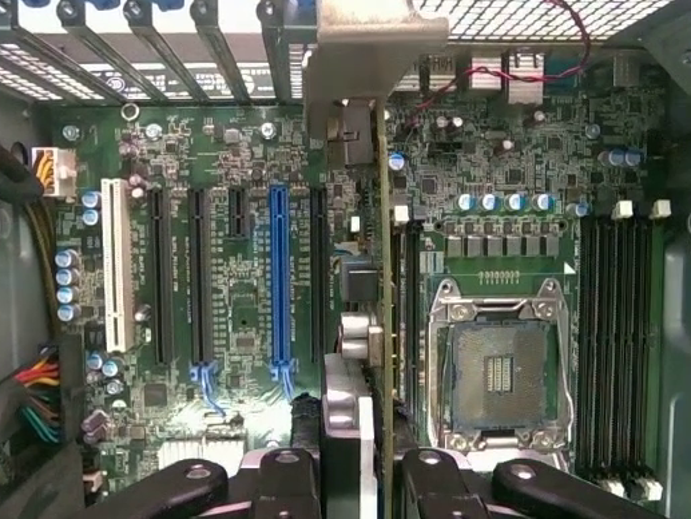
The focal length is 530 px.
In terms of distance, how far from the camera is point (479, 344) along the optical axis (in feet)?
0.926

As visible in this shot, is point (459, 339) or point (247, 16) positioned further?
point (459, 339)

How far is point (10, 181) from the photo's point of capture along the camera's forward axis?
20.7cm

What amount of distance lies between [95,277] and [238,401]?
0.098 m

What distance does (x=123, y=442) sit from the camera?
27.1cm

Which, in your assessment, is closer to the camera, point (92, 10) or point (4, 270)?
point (92, 10)

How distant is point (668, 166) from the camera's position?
0.283 meters

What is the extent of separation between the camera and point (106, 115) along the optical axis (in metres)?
0.260

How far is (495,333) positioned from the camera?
0.282 meters

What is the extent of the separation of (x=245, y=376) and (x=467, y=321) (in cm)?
12.0

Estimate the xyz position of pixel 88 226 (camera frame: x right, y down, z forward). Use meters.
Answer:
(-0.131, -0.017, 0.261)

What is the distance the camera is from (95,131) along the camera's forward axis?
10.24 inches

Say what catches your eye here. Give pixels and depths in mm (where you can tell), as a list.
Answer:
- motherboard [229,166]: 267 mm
- gpu [384,325]
- CPU socket [499,372]: 285 mm

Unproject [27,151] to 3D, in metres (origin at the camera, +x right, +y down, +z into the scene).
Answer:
(-0.156, -0.053, 0.249)

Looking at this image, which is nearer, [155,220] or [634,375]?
[155,220]

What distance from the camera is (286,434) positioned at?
27.8 cm

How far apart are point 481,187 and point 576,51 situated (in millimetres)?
77

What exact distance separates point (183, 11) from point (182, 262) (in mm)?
139
